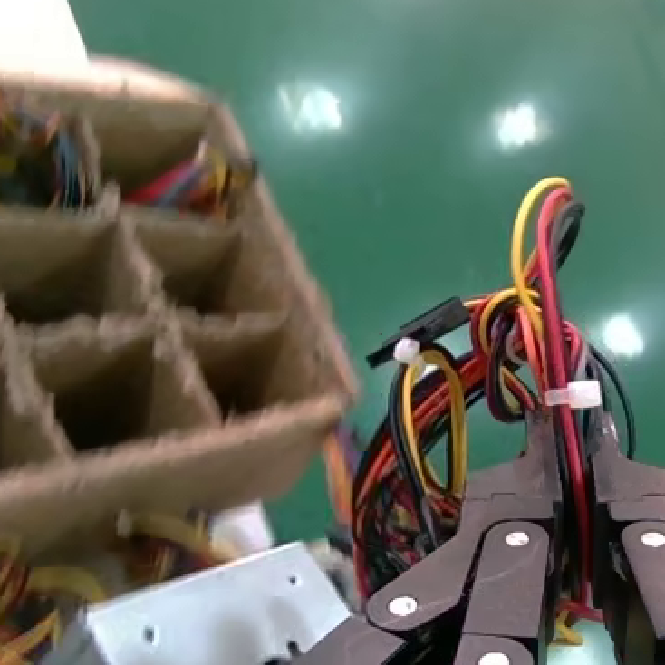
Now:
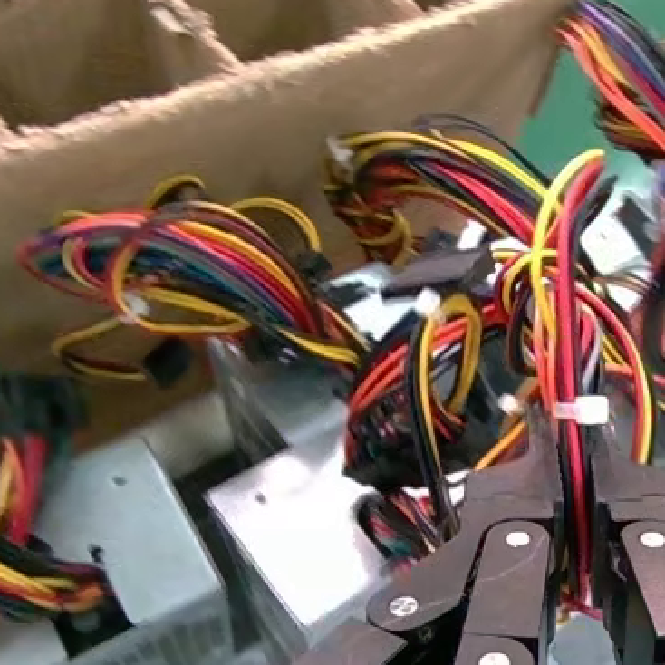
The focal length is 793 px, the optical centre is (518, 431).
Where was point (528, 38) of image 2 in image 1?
[296, 443]
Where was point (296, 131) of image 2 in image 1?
[92, 507]
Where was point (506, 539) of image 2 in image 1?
on the gripper
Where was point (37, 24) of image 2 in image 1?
out of view
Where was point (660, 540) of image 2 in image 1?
on the gripper
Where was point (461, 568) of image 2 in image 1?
on the gripper
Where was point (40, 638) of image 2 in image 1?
out of view
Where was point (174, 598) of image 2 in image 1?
out of view
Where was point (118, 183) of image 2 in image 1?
out of view
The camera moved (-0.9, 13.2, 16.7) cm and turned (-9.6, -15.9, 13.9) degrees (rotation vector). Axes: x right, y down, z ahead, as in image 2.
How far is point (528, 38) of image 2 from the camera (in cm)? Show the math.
In image 1: (296, 443)
Lens distortion: small
Corrected for the turn = (296, 443) rotated by (9.6, 15.9, -13.9) degrees = (512, 337)
Shift in y = 337 - 38 = 299 px
Pixels from centre = 337 - 431 = -94 px
Depth = (focal length · move down - pixels from centre · move ahead) / shift = (793 · 13.2 - (-94) · 16.7) / 299 = (10467.6 - (-1569.8)) / 299 = 12037.4 / 299 = 40.3 cm
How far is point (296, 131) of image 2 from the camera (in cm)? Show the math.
In image 1: (92, 507)
Lens distortion: small
Corrected for the turn = (92, 507) rotated by (9.6, 15.9, -13.9) degrees = (357, 438)
Shift in y = 438 - 131 = 307 px
Pixels from centre = 438 - 431 = 7 px
Depth = (focal length · move down - pixels from centre · move ahead) / shift = (793 · 13.2 - 7 · 16.7) / 307 = (10467.6 - 116.9) / 307 = 10350.7 / 307 = 33.7 cm
